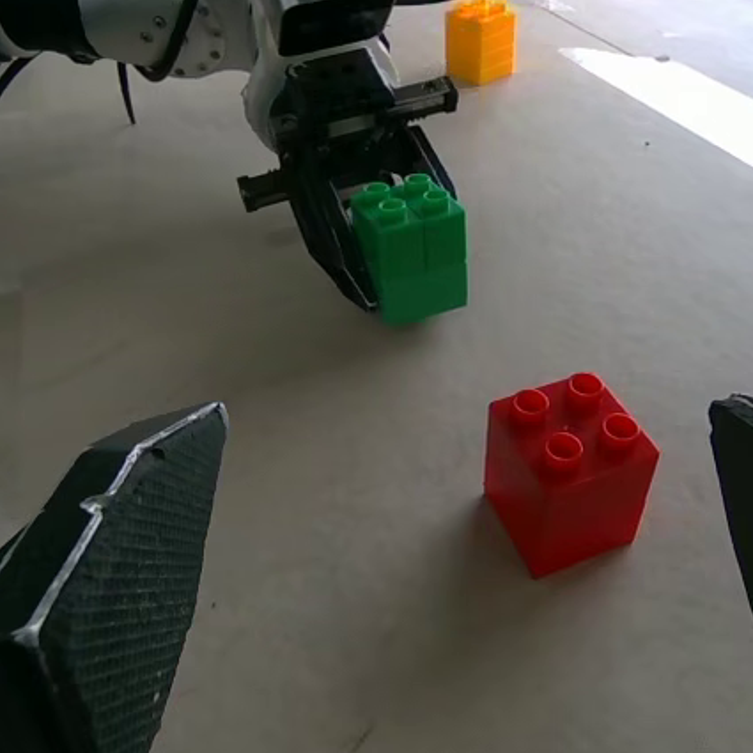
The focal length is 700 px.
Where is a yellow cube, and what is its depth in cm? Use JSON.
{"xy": [481, 38], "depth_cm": 39.5}
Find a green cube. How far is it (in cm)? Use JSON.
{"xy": [410, 245], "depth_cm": 22.8}
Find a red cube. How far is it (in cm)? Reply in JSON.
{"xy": [569, 466], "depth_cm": 15.9}
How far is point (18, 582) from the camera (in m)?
0.061
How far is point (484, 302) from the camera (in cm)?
26.3
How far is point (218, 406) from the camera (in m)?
0.099
